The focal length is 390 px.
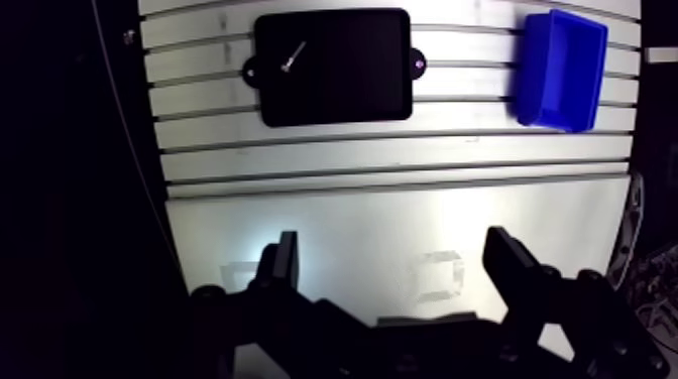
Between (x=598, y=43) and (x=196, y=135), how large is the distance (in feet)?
1.934

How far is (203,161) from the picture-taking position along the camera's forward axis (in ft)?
1.779

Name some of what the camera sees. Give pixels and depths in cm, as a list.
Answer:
- blue bin (561, 69): 48.5 cm
- tray (343, 96): 50.2 cm
- table (404, 185): 55.7 cm

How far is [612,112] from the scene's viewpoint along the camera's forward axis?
0.507 meters

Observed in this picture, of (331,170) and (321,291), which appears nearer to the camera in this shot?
(331,170)

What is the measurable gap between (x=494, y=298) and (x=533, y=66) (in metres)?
0.402

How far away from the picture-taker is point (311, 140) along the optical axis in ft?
1.757

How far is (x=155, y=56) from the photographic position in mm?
483

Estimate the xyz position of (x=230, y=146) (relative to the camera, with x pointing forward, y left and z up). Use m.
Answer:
(0.539, 0.133, 0.067)

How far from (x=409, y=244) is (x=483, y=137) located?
0.198m

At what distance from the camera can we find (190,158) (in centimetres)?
54.0

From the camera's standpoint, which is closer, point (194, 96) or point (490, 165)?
point (194, 96)

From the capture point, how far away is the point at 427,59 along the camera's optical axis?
1.611ft

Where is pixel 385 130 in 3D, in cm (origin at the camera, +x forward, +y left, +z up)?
(53.0, -8.5, 8.8)

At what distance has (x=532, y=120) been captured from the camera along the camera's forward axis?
0.461 m

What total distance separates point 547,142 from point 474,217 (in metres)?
0.169

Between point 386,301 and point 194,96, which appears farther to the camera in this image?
point 386,301

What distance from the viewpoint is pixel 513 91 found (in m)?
0.502
